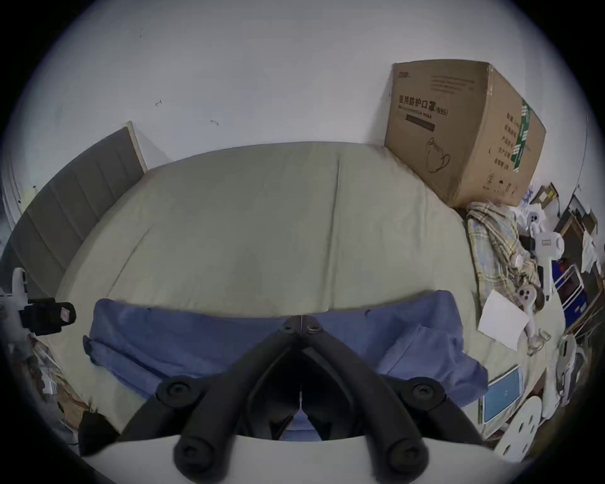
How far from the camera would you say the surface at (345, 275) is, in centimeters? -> 28.7
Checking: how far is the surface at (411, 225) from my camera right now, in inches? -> 14.6
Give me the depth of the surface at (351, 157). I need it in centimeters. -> 66.2
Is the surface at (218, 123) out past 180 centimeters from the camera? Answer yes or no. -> no
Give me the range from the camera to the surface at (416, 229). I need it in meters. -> 0.361
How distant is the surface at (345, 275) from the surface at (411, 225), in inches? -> 8.8
